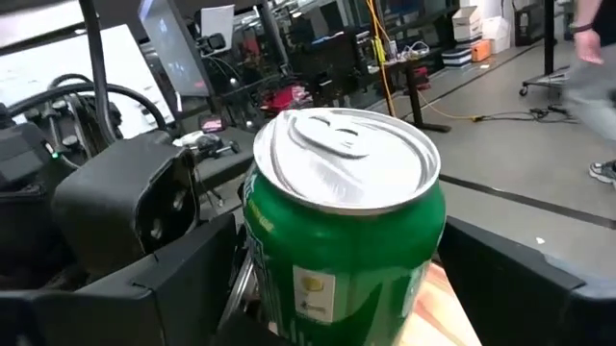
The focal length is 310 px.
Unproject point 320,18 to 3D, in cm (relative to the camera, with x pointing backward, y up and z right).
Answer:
(-361.0, 180.0, 7.1)

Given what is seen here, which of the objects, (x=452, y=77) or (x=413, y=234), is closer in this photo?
(x=413, y=234)

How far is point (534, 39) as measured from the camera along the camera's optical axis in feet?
14.65

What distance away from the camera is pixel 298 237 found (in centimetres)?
7.7

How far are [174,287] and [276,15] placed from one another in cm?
389.3

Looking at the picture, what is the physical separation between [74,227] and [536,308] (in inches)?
5.86

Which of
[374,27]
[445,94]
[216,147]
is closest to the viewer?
[216,147]

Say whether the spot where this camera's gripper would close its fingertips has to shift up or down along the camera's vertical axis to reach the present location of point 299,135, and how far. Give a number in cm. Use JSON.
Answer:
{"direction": "up", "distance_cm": 3.0}

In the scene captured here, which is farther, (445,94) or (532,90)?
(445,94)

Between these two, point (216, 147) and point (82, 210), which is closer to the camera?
point (82, 210)

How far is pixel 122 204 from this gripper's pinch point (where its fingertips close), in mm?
80

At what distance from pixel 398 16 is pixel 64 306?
4326 mm

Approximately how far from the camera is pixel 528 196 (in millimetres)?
1904

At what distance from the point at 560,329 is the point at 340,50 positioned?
243.3 centimetres

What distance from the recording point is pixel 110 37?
8.838 feet

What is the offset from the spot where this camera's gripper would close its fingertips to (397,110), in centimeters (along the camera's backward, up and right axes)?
(-384.3, 82.2, 105.6)

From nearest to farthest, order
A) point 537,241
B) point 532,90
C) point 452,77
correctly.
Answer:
point 537,241, point 532,90, point 452,77

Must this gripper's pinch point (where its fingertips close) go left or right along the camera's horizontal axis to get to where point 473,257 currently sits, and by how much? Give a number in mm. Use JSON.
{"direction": "right", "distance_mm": 33}

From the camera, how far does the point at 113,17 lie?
9.011ft

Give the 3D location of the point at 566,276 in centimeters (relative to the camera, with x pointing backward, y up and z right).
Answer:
(-6.4, -2.2, 5.3)

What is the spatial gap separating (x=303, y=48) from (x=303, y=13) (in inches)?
63.78

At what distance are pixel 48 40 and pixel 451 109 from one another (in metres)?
4.00

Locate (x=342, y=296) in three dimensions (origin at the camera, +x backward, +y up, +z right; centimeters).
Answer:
(-8.1, -3.2, 0.7)

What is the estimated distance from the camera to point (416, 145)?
0.09 m

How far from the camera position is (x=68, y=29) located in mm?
2755

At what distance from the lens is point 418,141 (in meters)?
0.09

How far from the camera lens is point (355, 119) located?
0.334ft
